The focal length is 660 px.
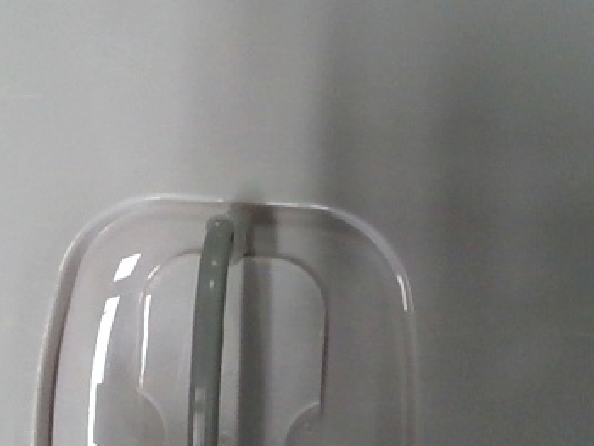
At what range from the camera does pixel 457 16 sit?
0.709 feet

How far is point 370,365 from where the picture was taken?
0.665 feet

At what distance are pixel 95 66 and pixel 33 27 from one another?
0.080ft

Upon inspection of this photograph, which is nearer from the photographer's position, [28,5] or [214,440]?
[214,440]

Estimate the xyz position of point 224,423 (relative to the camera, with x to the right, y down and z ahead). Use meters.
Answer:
(-0.022, 0.061, 0.198)

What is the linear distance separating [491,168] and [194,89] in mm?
97

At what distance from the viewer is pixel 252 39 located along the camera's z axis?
0.692 feet

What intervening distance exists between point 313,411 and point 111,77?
12.3 centimetres

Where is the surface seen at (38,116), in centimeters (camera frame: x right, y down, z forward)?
(-8.3, -3.4, 20.7)

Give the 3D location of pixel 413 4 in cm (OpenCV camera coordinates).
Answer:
(3.7, -7.0, 21.6)

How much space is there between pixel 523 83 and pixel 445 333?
0.270ft

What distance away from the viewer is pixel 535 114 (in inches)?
8.40

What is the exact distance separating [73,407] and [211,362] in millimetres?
56

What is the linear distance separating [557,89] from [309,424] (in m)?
0.131

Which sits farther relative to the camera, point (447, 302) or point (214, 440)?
point (447, 302)

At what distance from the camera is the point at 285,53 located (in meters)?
0.211

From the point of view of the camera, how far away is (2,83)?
207 millimetres

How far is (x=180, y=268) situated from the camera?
0.663ft

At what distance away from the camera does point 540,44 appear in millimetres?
216

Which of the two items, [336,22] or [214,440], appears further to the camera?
[336,22]

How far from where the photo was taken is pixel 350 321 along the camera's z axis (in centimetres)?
20.4
